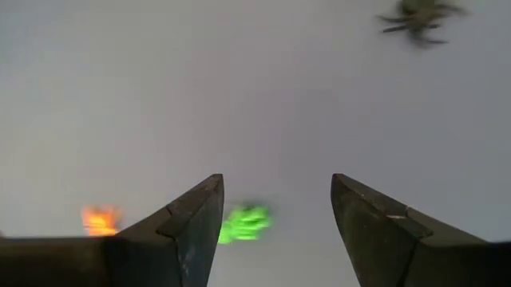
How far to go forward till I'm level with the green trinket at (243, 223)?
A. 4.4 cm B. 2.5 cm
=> A.
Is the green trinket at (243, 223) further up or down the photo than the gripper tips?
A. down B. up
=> A.
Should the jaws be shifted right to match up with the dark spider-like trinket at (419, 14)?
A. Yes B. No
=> A.
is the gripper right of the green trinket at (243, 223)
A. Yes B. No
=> A.
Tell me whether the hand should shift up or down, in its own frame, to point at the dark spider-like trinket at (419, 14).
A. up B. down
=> A.
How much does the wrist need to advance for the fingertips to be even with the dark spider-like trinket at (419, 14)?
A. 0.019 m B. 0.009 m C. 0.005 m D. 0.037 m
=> D.
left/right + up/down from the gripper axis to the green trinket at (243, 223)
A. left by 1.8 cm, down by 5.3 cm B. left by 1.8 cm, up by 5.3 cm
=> A.
